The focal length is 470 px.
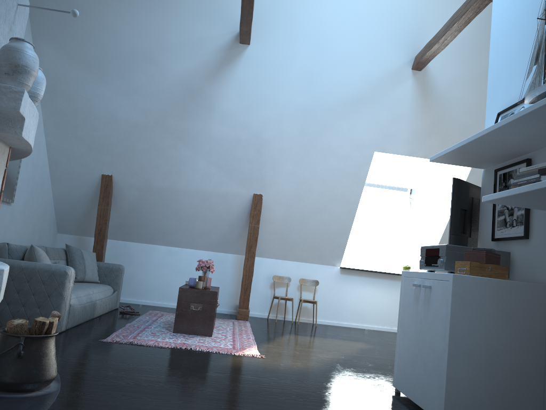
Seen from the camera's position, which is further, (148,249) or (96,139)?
(148,249)

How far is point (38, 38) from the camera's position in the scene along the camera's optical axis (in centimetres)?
582

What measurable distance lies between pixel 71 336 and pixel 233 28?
12.7 feet

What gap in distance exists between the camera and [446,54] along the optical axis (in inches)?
232

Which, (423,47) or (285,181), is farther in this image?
(285,181)

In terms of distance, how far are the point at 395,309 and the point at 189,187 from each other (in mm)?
3924

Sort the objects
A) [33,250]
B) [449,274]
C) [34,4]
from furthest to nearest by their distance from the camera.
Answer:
1. [34,4]
2. [33,250]
3. [449,274]

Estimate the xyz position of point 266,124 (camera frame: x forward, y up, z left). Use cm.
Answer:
(642, 110, 8)

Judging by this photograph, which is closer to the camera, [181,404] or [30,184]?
[181,404]

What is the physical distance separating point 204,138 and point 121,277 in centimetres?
225

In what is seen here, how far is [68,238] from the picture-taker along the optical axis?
7.48 metres

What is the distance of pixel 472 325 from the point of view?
2871mm

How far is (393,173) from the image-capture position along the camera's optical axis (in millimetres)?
7848

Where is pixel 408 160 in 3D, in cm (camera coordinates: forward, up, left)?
(694, 65, -198)

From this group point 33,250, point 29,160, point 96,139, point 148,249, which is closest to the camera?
point 33,250

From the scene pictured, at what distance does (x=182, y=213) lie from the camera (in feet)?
23.8

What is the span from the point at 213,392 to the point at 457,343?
5.06ft

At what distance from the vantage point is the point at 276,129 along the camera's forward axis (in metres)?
6.46

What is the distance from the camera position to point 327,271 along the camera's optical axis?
25.6ft

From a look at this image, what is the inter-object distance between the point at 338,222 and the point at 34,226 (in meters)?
4.40

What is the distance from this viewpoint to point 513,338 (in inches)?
114

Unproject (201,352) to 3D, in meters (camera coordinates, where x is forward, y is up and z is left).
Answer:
(4.27, -1.33, 0.64)

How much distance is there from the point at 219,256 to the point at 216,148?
1926 mm
